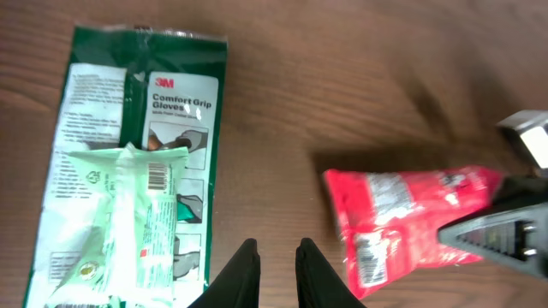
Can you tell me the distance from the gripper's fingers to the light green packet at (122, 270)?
roughly 15.1 centimetres
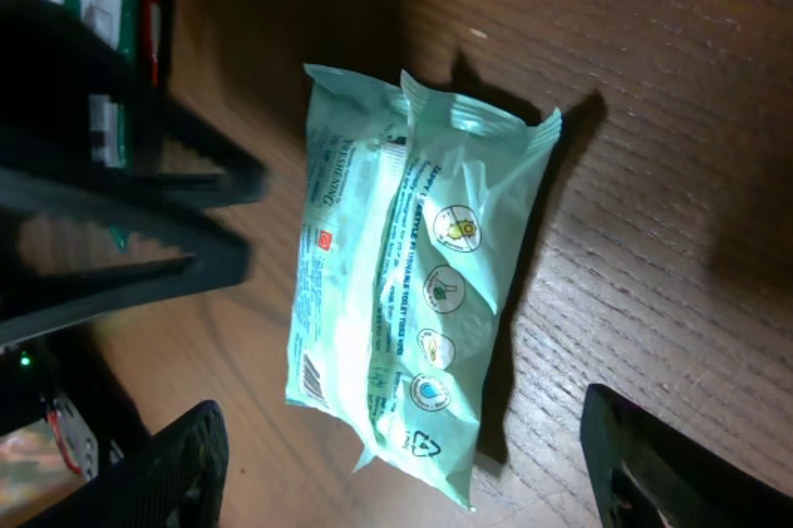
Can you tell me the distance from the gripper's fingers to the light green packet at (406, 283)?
roughly 4.3 centimetres
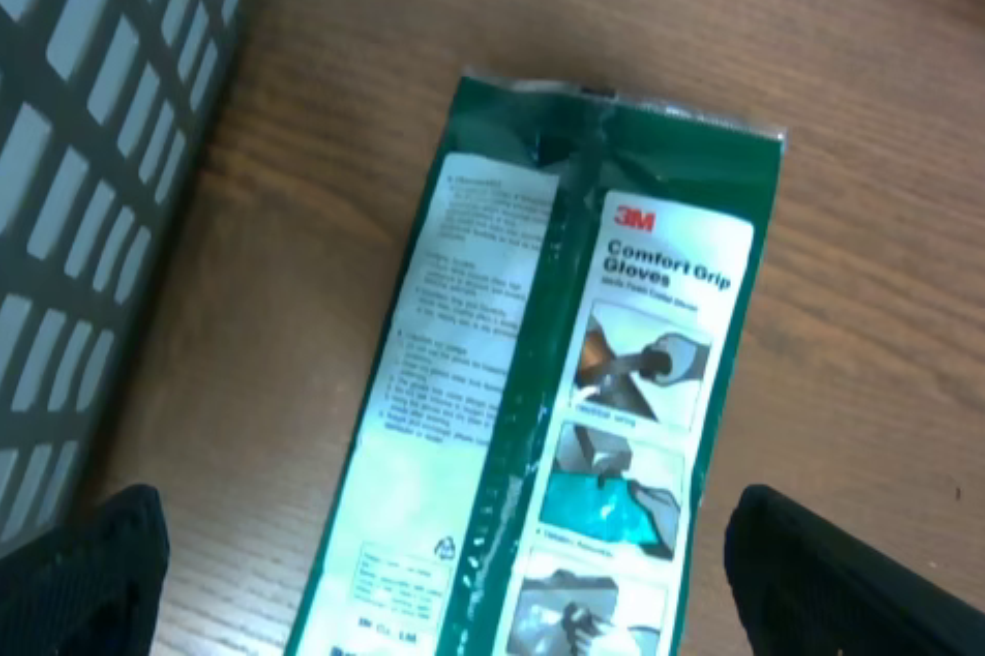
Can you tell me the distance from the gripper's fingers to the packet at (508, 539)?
roughly 16.3 centimetres
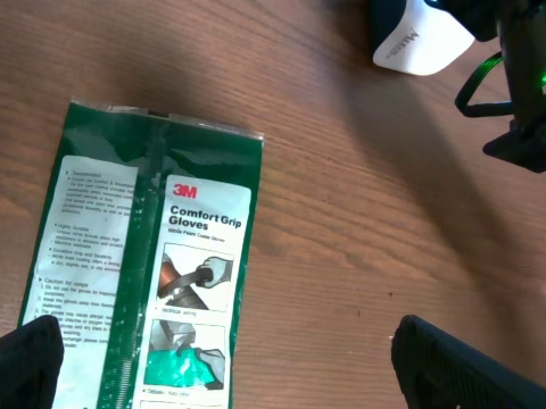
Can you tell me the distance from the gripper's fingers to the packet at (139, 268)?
roughly 14.6 centimetres
